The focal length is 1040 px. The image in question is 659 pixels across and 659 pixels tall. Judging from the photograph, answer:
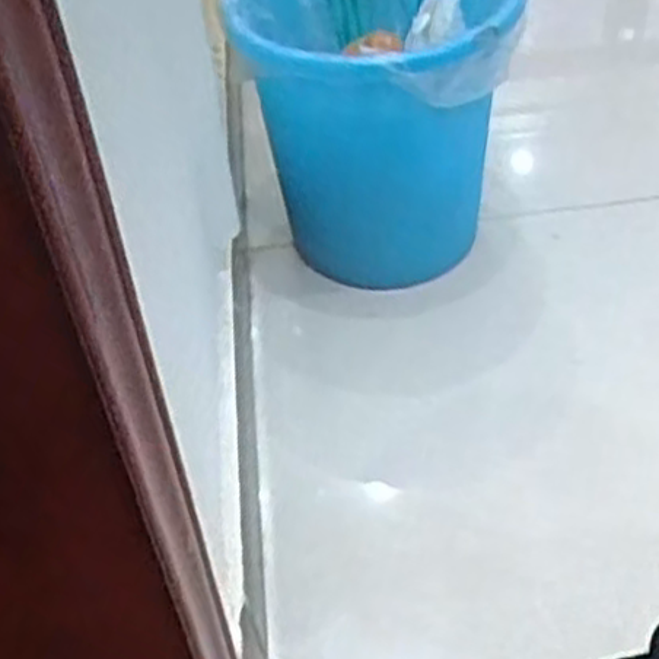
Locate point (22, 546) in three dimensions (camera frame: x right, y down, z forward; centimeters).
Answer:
(-12.2, 8.6, 41.3)

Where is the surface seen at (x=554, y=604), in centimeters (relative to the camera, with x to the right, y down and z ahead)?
(16.7, 20.4, 78.6)

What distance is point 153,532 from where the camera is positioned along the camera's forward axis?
1.381 ft

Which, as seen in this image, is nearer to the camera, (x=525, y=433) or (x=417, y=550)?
(x=417, y=550)

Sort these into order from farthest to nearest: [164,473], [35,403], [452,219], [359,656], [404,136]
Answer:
[452,219], [404,136], [359,656], [164,473], [35,403]

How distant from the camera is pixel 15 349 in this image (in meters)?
0.348

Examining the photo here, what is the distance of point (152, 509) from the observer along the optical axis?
0.417 m

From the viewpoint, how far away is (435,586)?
31.01 inches

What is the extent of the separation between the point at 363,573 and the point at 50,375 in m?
0.480

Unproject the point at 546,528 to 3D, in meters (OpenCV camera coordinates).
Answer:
(0.167, 0.154, 0.816)

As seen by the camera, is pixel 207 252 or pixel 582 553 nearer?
pixel 582 553

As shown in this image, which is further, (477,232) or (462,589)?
(477,232)

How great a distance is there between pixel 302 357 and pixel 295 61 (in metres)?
0.259

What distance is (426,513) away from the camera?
82.1 centimetres

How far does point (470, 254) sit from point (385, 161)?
0.531 ft

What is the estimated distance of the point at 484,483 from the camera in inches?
33.28

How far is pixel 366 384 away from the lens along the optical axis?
90.2 cm

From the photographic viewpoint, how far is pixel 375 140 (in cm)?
86.0

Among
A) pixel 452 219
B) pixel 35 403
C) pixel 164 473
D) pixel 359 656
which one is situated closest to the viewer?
pixel 35 403

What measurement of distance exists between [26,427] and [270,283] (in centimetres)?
64.5

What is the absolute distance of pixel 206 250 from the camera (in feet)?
2.901

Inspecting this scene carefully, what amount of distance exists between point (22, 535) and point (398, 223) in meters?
0.587

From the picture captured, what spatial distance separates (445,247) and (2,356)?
0.663m
